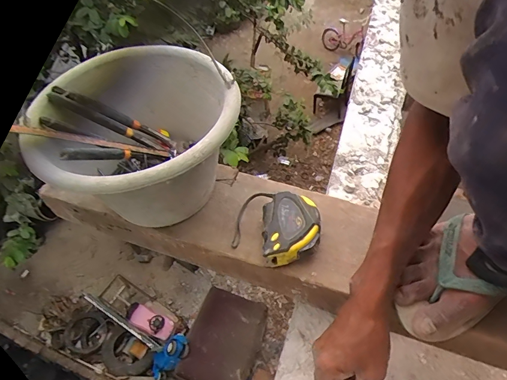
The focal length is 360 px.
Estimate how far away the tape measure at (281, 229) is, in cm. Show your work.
Edge pixels: (235, 229), (321, 229)
True span ≈ 11.6 cm
Span in the image = 321 - 235 = 86 px
Depth = focal length × true span / span in the image = 360 × 11.6 / 86 = 48.6 cm
